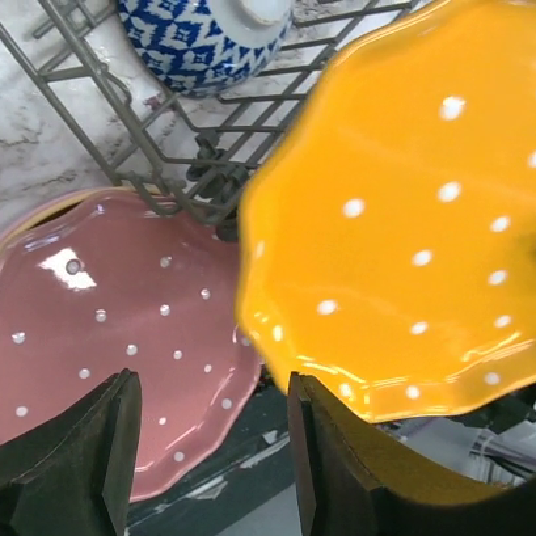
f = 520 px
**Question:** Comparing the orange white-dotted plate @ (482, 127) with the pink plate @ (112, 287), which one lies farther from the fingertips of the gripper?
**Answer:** The pink plate.

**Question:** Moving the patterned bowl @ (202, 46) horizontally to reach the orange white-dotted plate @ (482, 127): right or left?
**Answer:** Right.

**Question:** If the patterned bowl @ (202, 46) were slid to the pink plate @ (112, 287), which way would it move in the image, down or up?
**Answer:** Down.

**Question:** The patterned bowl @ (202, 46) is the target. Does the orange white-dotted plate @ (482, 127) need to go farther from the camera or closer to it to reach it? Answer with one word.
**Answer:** Farther.

